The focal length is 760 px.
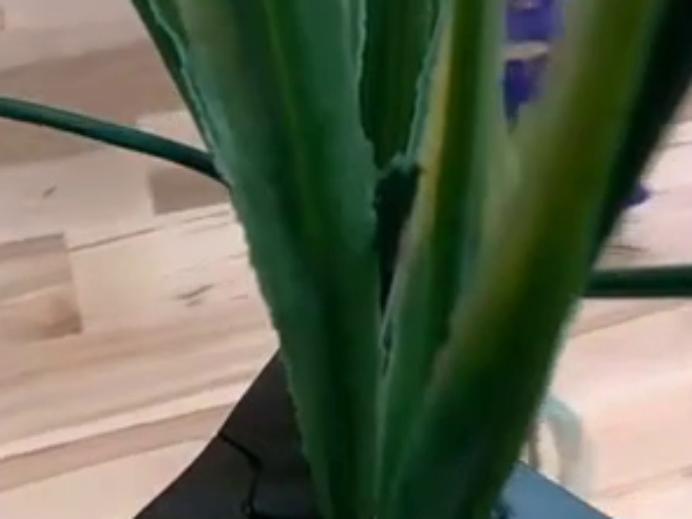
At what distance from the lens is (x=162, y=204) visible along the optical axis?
0.33 m

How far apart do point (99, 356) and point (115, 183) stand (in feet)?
0.25

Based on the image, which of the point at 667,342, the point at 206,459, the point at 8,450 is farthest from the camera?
the point at 667,342

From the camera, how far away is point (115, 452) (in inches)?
12.53

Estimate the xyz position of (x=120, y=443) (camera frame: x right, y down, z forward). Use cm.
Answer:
(-9.8, 7.9, 31.9)

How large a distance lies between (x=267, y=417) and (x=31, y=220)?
0.26 metres

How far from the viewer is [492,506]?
6.5 centimetres

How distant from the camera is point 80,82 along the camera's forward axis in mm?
318

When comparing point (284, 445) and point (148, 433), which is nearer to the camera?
point (284, 445)

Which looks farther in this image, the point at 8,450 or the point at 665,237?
the point at 665,237

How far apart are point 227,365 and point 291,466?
27.1 centimetres

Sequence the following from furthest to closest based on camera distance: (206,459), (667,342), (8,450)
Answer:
(667,342) > (8,450) > (206,459)

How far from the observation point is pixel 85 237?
31.7cm

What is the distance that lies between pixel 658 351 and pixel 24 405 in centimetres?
31.3

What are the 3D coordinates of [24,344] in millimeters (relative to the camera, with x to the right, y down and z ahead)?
(-136, 36, 307)

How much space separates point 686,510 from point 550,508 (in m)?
0.40

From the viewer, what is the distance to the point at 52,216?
312mm

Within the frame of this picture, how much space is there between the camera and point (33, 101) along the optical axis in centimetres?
31.1

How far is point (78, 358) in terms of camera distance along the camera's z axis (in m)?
0.31

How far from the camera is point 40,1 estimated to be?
0.31 m

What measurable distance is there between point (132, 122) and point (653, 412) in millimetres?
299

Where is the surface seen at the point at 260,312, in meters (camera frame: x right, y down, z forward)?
(-0.039, 0.024, 0.341)

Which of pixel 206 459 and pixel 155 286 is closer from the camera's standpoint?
pixel 206 459
